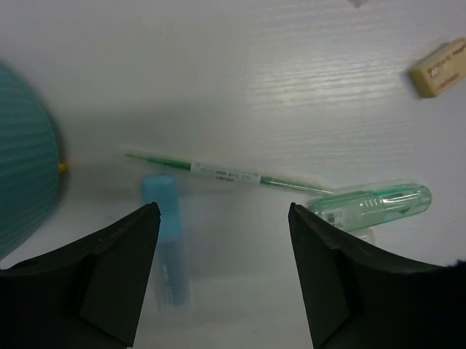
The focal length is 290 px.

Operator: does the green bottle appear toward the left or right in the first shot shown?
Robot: right
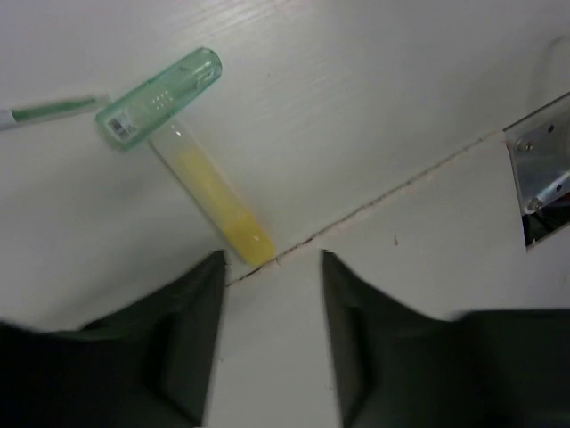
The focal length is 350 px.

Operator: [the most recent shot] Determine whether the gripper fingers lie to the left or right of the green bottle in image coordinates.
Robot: right
